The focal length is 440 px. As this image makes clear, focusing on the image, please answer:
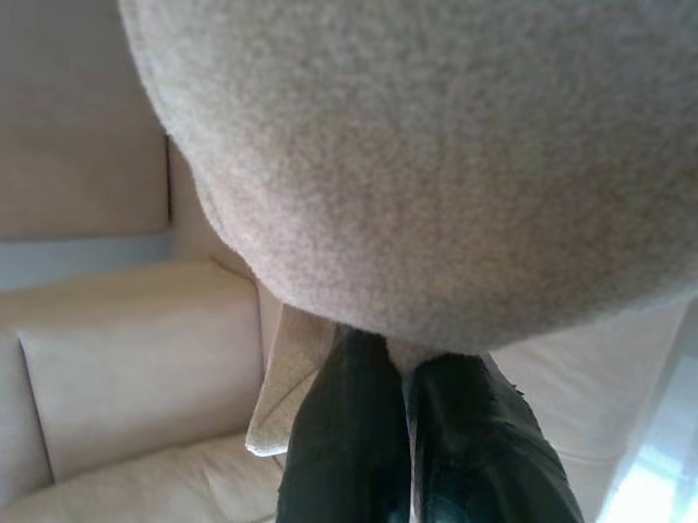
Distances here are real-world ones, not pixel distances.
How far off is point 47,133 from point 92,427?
56.9 centimetres

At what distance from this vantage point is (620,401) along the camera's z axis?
43.5cm

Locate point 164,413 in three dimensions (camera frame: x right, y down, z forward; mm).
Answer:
(-351, 280, 826)

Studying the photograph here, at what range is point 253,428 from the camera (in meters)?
0.106

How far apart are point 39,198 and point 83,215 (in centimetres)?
8.3

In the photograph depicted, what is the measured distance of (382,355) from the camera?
6.4cm

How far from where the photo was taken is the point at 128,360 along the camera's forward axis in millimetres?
775

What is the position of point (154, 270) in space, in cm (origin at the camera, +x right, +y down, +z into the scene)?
(-37.7, 0.9, 84.2)

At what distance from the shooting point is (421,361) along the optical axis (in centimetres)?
6.4

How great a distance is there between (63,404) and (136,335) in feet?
0.591

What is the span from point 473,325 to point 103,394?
0.884 metres

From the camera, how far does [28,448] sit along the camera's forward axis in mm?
771

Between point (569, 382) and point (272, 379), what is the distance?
0.427 metres

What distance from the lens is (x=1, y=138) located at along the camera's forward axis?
81.1cm

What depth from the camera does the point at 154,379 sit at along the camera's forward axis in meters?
0.800

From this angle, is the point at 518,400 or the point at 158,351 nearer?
the point at 518,400

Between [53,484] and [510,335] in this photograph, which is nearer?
[510,335]

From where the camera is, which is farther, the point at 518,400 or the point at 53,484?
the point at 53,484

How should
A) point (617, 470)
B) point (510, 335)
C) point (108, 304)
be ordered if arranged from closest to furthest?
point (510, 335), point (617, 470), point (108, 304)

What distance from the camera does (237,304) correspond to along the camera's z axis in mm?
825

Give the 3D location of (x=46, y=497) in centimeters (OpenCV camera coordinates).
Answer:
(-53.6, 40.9, 76.8)

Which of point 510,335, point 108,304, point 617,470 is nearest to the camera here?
point 510,335

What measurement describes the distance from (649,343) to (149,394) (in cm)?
78.1
